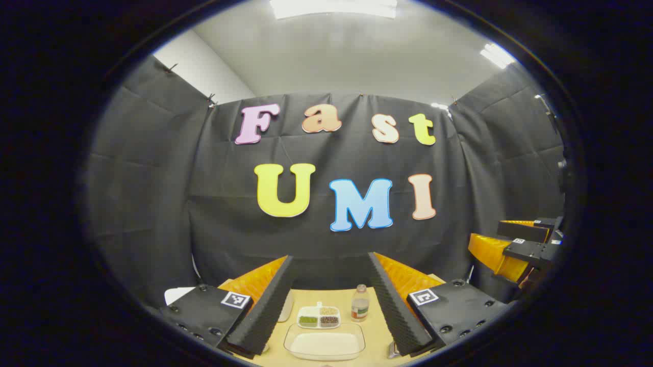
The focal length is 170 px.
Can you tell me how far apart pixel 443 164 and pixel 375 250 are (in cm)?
79.9

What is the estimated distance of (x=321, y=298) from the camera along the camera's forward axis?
2.127ft

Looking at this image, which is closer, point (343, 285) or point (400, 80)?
point (343, 285)

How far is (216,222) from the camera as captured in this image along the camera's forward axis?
841 mm

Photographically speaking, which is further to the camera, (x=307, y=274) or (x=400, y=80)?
(x=400, y=80)

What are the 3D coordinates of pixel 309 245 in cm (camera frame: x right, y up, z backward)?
(-10.1, -38.3, -87.1)

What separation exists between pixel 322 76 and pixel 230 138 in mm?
1881

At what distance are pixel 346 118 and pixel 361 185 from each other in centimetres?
50.6

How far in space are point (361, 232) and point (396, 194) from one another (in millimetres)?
326

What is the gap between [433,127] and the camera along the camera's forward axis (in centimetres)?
97.7

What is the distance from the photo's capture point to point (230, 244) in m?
0.834

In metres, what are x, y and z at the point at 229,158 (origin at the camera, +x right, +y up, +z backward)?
(-0.641, 0.213, -0.909)

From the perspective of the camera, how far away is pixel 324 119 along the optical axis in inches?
38.12

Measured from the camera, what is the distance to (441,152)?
3.061 feet

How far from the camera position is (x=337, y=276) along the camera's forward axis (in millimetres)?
855

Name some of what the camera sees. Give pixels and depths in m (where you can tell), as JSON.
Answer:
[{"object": "small divided dish", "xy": [319, 317]}, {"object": "wooden table", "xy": [375, 326]}, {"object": "small bottle", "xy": [359, 303], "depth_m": 0.406}]

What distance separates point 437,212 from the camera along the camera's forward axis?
34.93 inches

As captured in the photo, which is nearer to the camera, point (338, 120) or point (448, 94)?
point (338, 120)
